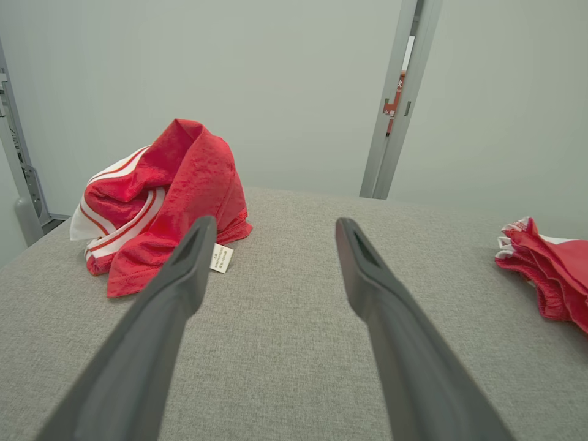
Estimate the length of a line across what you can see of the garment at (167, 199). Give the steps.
True size ≈ 16.5 cm
Opposite edges: (91, 239), (235, 165)
Size in the image = sqrt((235 - 91)^2 + (239 - 165)^2) = 162 px
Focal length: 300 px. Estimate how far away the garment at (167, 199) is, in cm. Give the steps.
Depth = focal length * true size / size in the image = 300 * 16.5 / 162 = 30.6 cm
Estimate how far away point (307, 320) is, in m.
0.260
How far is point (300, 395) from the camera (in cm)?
20.7
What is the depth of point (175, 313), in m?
0.074
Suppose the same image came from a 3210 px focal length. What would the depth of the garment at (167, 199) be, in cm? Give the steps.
Depth = focal length * true size / size in the image = 3210 * 16.5 / 162 = 326.9 cm
